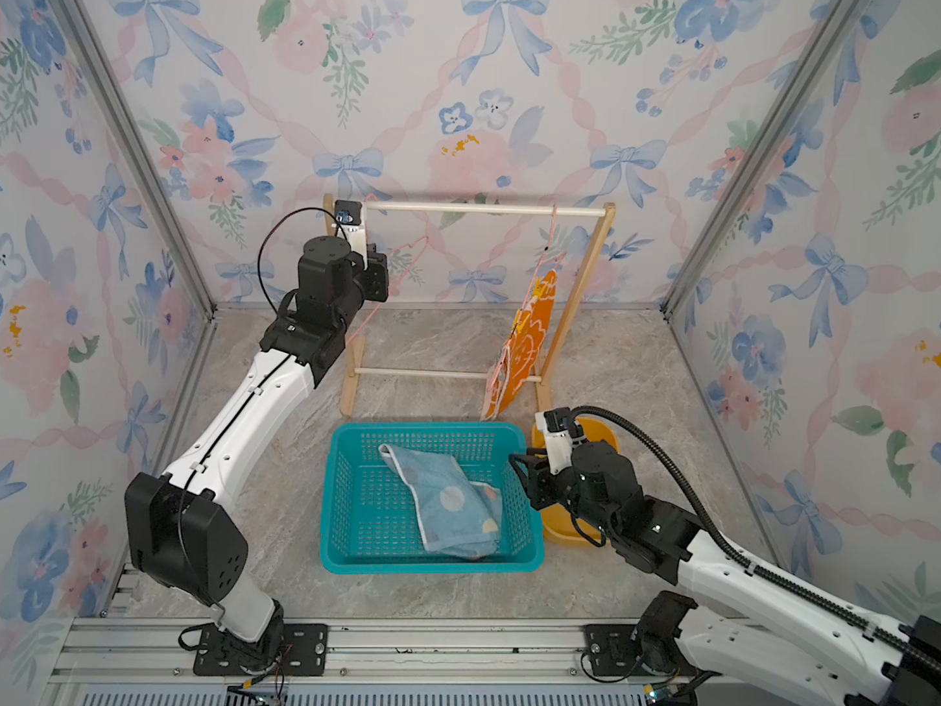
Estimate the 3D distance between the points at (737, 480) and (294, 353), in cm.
95.0
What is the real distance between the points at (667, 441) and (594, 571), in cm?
32.9
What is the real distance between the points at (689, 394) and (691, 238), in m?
0.361
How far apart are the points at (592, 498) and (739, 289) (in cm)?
70.2
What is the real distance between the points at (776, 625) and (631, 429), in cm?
22.9
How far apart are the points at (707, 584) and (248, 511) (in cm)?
73.1
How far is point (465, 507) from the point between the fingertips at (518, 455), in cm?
14.3
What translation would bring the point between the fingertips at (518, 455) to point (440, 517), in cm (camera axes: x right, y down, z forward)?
-12.8, 11.9, 4.6
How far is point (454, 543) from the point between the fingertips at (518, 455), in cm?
19.0
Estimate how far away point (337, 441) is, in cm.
87.6
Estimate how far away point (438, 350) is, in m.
1.150
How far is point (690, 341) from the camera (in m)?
1.206
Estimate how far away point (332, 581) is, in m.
0.827
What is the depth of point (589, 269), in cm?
80.4
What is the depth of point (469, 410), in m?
1.049
